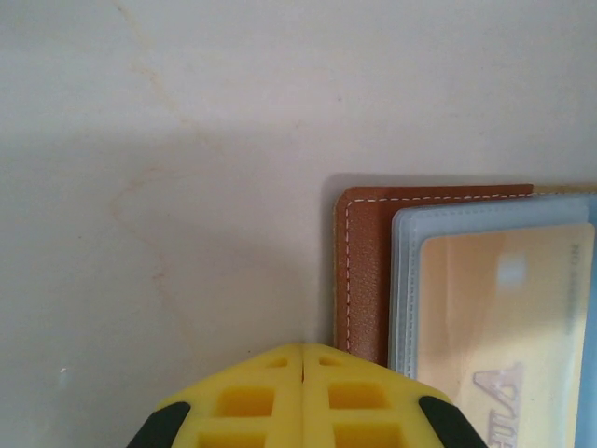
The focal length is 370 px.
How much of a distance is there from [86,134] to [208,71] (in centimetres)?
2.7

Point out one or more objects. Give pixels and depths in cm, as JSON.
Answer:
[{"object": "tan card", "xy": [503, 318], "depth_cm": 8.9}, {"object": "card holder", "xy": [364, 271], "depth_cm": 8.3}]

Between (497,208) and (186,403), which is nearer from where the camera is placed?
(186,403)

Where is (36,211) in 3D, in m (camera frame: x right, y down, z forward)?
(-0.050, -0.002, 0.069)

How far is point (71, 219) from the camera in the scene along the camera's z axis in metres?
0.071

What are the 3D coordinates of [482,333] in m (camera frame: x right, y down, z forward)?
(0.044, 0.027, 0.088)

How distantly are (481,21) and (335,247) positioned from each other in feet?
0.211

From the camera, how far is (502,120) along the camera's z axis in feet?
0.301

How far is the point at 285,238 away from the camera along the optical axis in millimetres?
82

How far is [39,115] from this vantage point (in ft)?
0.220

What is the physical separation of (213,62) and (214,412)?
0.065 meters

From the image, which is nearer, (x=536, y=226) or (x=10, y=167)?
(x=10, y=167)

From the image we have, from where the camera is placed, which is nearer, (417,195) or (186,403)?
(186,403)

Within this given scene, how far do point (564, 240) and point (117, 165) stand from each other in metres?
0.106

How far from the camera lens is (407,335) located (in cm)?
8.2

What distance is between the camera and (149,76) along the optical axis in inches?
2.79

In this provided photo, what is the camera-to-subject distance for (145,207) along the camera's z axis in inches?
2.91

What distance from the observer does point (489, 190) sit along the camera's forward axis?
9.2 centimetres
